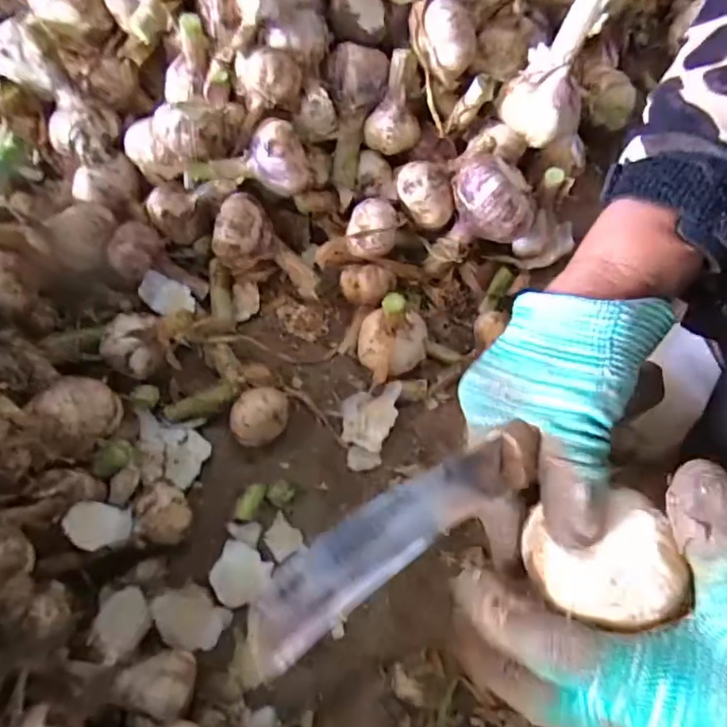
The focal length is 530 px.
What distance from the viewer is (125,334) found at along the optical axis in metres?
0.390

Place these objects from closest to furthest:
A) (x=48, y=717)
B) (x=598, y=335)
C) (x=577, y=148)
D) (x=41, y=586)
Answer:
1. (x=598, y=335)
2. (x=48, y=717)
3. (x=41, y=586)
4. (x=577, y=148)

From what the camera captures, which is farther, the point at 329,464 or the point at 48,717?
the point at 329,464

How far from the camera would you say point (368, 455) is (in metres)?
0.403

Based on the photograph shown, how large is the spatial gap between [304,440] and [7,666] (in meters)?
0.218

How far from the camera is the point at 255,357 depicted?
0.438 meters

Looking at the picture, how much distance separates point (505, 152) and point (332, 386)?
25.1cm

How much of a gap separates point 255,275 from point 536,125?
0.257 m

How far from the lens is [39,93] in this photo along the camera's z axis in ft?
1.510

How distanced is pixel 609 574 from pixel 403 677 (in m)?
0.226

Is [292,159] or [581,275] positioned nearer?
[581,275]

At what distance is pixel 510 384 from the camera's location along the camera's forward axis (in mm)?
223

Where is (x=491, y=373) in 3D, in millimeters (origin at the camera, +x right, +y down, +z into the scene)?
(56, 4, 231)

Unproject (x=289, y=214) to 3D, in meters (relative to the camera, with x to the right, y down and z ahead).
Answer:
(-0.065, -0.129, 0.462)

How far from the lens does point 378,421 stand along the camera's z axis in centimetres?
40.6

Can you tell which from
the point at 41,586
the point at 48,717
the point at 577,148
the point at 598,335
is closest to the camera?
the point at 598,335

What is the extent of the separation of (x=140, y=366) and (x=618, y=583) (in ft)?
1.116

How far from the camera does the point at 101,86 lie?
0.425 meters

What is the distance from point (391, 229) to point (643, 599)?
30.5 centimetres

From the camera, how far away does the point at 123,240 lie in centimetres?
42.0

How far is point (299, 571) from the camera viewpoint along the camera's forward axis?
17.3 centimetres

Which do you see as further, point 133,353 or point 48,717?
point 133,353

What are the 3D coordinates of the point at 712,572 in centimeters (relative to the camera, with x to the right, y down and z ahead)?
(12.1, 7.3, 18.5)
